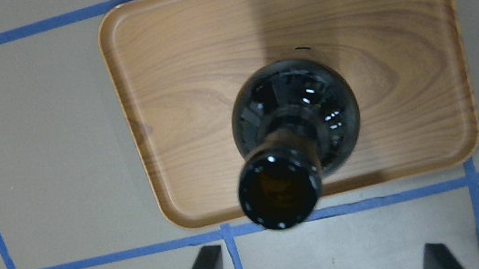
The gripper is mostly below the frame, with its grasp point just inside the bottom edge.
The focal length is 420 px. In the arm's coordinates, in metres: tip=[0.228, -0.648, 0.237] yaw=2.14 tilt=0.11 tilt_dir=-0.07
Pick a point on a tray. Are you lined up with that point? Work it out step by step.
Tray: pixel (378, 28)
Going straight down, the gripper lands at: (319, 123)
Gap right in the picture ≈ 0.052 m
Gap up in the picture ≈ 0.087 m
Picture right, in the arm's axes = (cos(yaw), sin(yaw)) = (cos(2.14), sin(2.14)) = (-0.539, 0.842)
Picture up, in the arm's axes = (-sin(yaw), cos(yaw)) = (-0.842, -0.539)
Move = gap right × picture right + gap up × picture up = 0.052 × (-0.539, 0.842) + 0.087 × (-0.842, -0.539) = (-0.101, -0.003) m
New position = tip + move = (0.228, -0.648) + (-0.101, -0.003) = (0.127, -0.651) m
Distance to move = √((-0.101)² + (-0.003)²) = 0.101 m
Lined up (within 0.02 m)? 0.101 ≥ 0.02, so no
